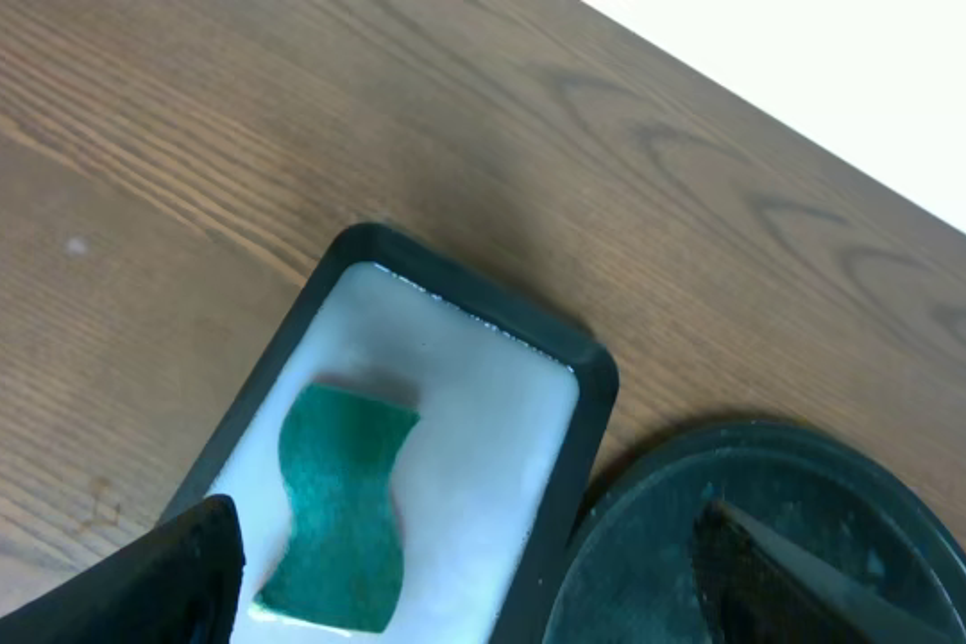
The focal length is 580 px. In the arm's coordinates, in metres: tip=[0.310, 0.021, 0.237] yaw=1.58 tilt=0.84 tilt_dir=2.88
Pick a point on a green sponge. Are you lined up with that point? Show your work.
Green sponge: at (338, 575)
Spot straight below the gripper: (340, 530)
Gap right in the image ~ 0.001 m
Gap up in the image ~ -0.021 m
Image right, in the arm's axes = (cos(yaw), sin(yaw)) = (cos(1.58), sin(1.58)) = (-0.009, 1.000)
Image up, in the arm's axes = (-sin(yaw), cos(yaw)) = (-1.000, -0.009)
Move = gap right * image right + gap up * image up = 0.001 * (-0.009, 1.000) + (-0.021) * (-1.000, -0.009) = (0.021, 0.001) m
New position = tip + move = (0.310, 0.021) + (0.021, 0.001) = (0.331, 0.022) m
Length of the move = sqrt(0.021**2 + 0.001**2) = 0.021 m
Lined up (within 0.02 m)? 0.021 >= 0.02, so no
